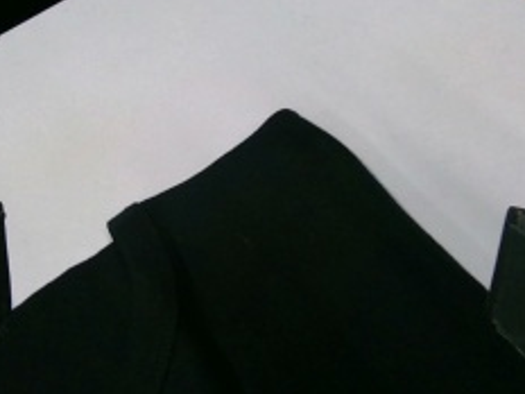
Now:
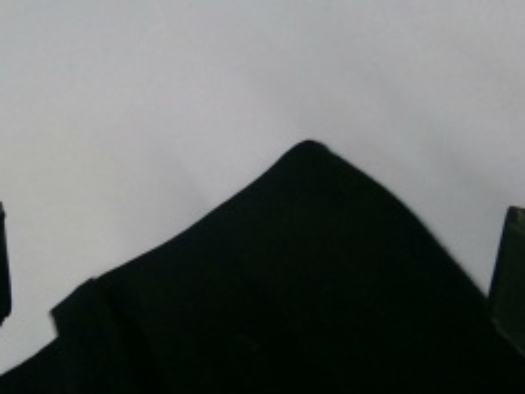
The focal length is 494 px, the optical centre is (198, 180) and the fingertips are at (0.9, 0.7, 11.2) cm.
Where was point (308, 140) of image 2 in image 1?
[285, 109]
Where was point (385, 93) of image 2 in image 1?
[343, 81]
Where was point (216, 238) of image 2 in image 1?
[222, 176]
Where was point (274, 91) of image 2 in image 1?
[264, 80]
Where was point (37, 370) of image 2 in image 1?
[97, 268]
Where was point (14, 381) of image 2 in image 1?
[79, 275]
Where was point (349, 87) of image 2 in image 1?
[317, 76]
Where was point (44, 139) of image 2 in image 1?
[95, 116]
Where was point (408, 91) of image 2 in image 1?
[358, 79]
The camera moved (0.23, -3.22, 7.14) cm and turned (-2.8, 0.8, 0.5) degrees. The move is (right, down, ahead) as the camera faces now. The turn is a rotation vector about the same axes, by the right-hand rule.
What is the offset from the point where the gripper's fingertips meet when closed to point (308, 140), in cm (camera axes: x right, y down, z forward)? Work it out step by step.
In image 1: (285, 109)
Lens distortion: small
Corrected for the turn = (285, 109) rotated by (2.8, -0.8, -0.5) degrees = (278, 84)
Parallax in y = 84 − 140 = -56 px
Pixels from centre = 84 − 180 = -96 px
Depth = (focal length × move down − pixels from centre × move ahead) / parallax = (494 × (-3.22) − (-96) × 7.14) / (-56) = (-1590.68 − (-685.44)) / (-56) = -905.24 / (-56) = 16.2 cm
Right of the camera = (x − centre x) × depth / focal length = (308 − 198) × 16.2 / 494 = 3.6 cm
Down from the camera = (y − centre y) × depth / focal length = (140 − 180) × 16.2 / 494 = -1.3 cm
Offset = (right, down, depth) − fingertips = (3.6, -1.3, 16.2) − (0.9, 0.7, 11.2) = (2.7, -2.0, 5.0) cm
Between the fingers? no
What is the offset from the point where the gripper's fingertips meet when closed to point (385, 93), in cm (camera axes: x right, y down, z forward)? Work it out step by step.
In image 1: (343, 81)
Lens distortion: small
Corrected for the turn = (343, 81) rotated by (2.8, -0.8, -0.5) degrees = (336, 55)
Parallax in x = 336 − 385 = -49 px
Pixels from centre = 336 − 198 = 138 px
Depth = (focal length × move right − pixels from centre × move ahead) / parallax = (494 × 0.23 − 138 × 7.14) / (-49) = (113.62 − 985.32) / (-49) = -871.7 / (-49) = 17.8 cm
Right of the camera = (x − centre x) × depth / focal length = (385 − 198) × 17.8 / 494 = 6.7 cm
Down from the camera = (y − centre y) × depth / focal length = (93 − 180) × 17.8 / 494 = -3.1 cm
Offset = (right, down, depth) − fingertips = (6.7, -3.1, 17.8) − (0.9, 0.7, 11.2) = (5.8, -3.8, 6.6) cm
Between the fingers? no
